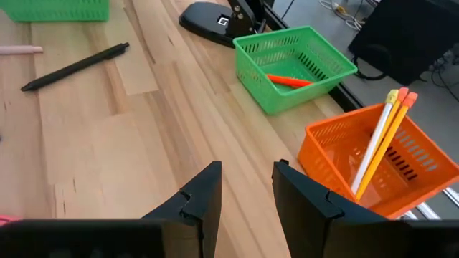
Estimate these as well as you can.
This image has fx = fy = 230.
Query: Sweeping the dark slim pen at pixel 109,54 closer to the yellow pencil at pixel 410,99: fingers go on which side of the dark slim pen at pixel 109,54, left or right, in the camera view?
Result: left
Query: To find the yellow pencil at pixel 410,99 in the image after spotting the dark slim pen at pixel 109,54, should I look left or right?
Result: right
Query: Ranked by vertical place in the image, with rank 1 nearest the top edge, which of the dark slim pen at pixel 109,54 or the yellow pencil at pixel 410,99 has the lower-numbered rank?
Result: the dark slim pen
